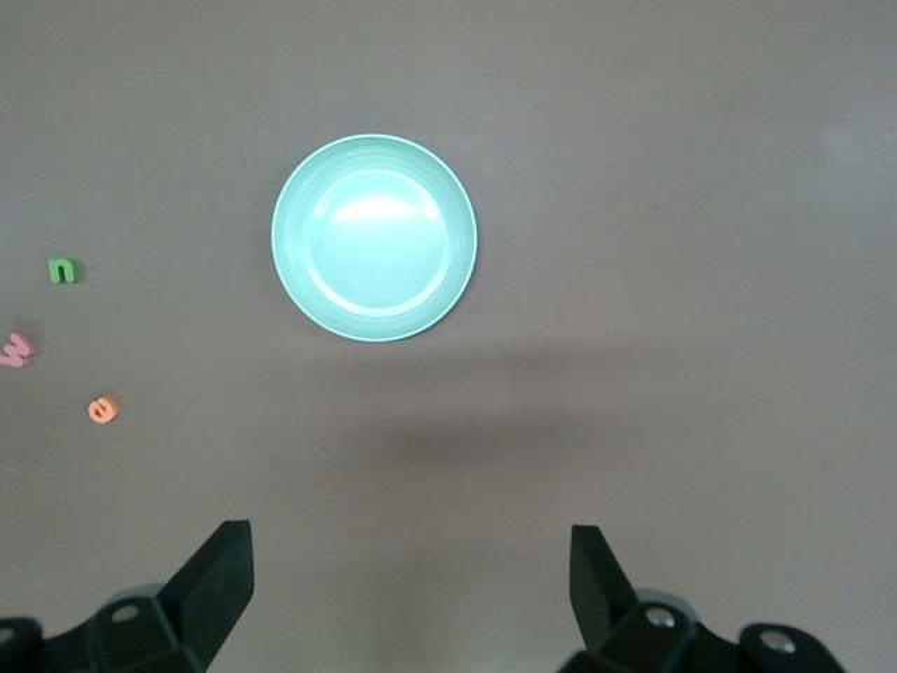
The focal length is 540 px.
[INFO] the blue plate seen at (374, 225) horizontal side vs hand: left
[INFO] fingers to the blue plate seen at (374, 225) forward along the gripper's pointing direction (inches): 16
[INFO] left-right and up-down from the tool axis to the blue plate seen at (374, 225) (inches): left by 2 / up by 5
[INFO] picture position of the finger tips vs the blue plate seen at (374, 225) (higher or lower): lower
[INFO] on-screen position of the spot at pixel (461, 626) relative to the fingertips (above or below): below
